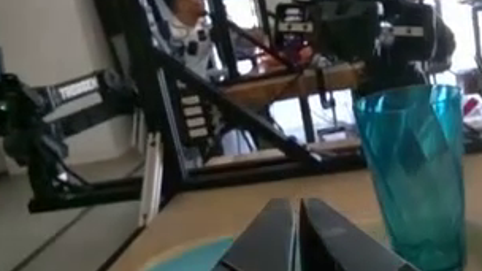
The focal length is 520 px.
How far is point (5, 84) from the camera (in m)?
0.898
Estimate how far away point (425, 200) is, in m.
0.443
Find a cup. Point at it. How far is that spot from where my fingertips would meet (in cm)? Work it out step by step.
Where the fingertips would meet: at (305, 232), depth ~ 10.9 cm
Cup: at (408, 116), depth ~ 42.0 cm
Forward = object depth - fingertip depth = 42.0 - 10.9 = 31.1 cm
Right of the fingertips ~ 11.4 cm
Down from the fingertips ~ -4.1 cm
Total distance = sqrt(forward**2 + right**2 + down**2) = sqrt(31.1**2 + 11.4**2 + (-4.1)**2) = 33.4 cm
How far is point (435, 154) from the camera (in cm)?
43.0
